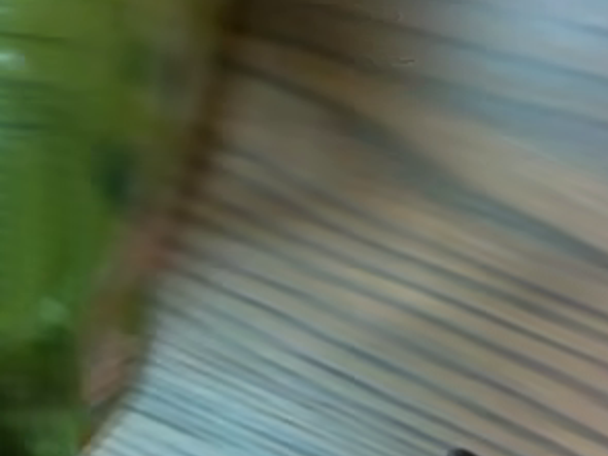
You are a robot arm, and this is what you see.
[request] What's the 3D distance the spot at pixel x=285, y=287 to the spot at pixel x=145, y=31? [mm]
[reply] 55 mm
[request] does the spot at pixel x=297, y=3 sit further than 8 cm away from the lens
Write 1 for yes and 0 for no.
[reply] 1
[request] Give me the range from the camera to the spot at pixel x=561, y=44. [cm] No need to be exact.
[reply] 12 cm
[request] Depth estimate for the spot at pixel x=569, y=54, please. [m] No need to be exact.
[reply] 0.12 m
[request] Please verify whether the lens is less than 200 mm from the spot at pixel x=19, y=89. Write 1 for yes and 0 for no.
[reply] 1
